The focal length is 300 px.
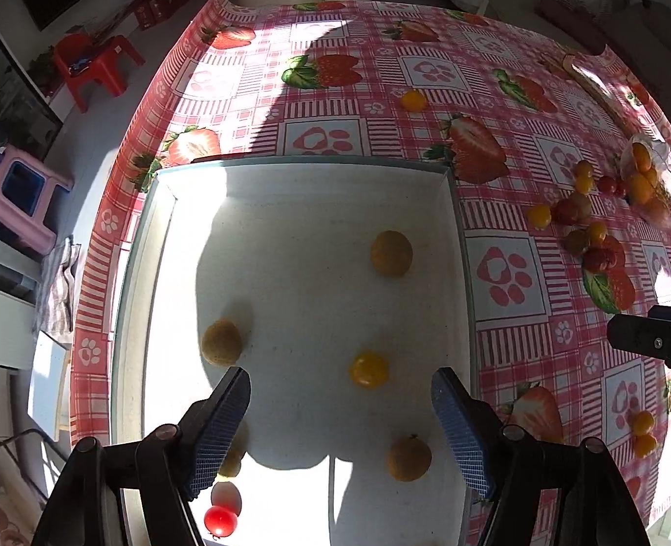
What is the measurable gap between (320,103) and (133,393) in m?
0.283

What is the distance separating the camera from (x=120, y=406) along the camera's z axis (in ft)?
0.449

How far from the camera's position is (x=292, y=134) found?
240 millimetres

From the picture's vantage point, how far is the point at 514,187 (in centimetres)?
22.0

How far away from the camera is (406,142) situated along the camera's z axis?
23.5 centimetres

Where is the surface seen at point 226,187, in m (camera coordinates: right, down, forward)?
(-0.080, -0.064, 0.205)

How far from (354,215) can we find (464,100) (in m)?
0.191

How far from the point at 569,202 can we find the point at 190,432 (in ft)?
0.956

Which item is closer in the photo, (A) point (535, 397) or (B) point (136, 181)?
(A) point (535, 397)

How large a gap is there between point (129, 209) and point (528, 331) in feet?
1.020

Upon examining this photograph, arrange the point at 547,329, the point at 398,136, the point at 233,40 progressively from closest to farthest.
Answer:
1. the point at 547,329
2. the point at 398,136
3. the point at 233,40

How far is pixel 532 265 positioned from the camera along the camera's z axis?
19.6cm

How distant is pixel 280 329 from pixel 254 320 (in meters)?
0.018

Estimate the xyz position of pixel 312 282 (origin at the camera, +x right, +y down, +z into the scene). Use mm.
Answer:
(-14, 6, 189)

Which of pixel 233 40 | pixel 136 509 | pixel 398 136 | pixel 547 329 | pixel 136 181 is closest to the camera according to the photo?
pixel 136 509

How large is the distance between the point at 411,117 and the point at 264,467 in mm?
299

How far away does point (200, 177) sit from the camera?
0.632 ft

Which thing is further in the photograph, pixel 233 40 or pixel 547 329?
pixel 233 40

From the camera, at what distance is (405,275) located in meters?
0.190

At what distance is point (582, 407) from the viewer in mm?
156

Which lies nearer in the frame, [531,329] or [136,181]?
[531,329]

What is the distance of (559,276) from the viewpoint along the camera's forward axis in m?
0.192

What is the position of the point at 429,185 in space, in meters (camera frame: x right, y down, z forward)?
(0.065, -0.061, 0.197)
